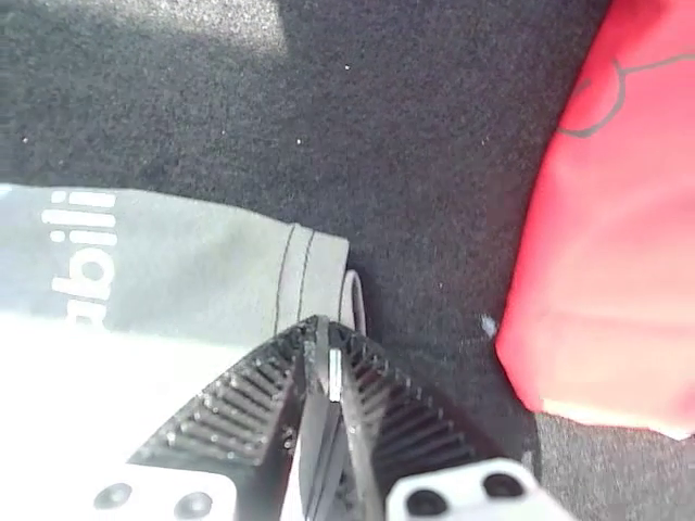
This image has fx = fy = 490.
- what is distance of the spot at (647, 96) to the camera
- 5.4 inches from the camera.
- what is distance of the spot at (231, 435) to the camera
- 3.5 inches from the camera.
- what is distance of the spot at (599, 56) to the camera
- 5.8 inches from the camera.
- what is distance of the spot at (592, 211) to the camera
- 5.9 inches from the camera.
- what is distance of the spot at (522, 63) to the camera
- 6.2 inches from the camera.
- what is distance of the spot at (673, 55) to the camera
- 5.2 inches from the camera.
